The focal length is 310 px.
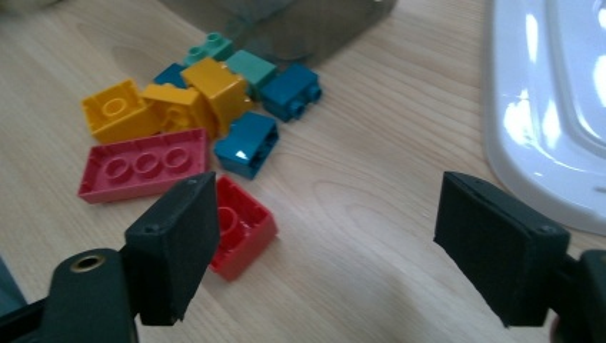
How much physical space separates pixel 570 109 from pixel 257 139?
0.164m

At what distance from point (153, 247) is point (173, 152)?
0.361 feet

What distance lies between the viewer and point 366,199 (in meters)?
0.152

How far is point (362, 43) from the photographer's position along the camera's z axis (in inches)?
8.59

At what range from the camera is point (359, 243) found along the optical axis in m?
0.141

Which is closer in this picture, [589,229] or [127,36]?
[589,229]

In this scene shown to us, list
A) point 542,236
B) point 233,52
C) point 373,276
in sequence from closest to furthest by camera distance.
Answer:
point 542,236 < point 373,276 < point 233,52

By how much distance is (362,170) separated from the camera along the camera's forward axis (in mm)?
161

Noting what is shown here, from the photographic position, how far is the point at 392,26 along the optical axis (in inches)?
8.91

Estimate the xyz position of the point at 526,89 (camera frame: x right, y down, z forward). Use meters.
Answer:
(0.124, -0.045, 0.170)

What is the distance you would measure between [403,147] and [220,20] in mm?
181

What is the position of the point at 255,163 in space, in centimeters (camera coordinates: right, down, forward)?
(-2.5, -0.4, 16.5)

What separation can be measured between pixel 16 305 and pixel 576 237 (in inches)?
9.79

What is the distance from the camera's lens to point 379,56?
8.24 inches

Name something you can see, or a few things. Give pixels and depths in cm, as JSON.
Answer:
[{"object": "small red brick", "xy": [239, 236], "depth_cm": 13.4}]

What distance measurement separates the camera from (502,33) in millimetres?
196

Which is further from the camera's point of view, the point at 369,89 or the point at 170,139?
the point at 369,89

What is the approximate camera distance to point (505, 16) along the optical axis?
20.6cm
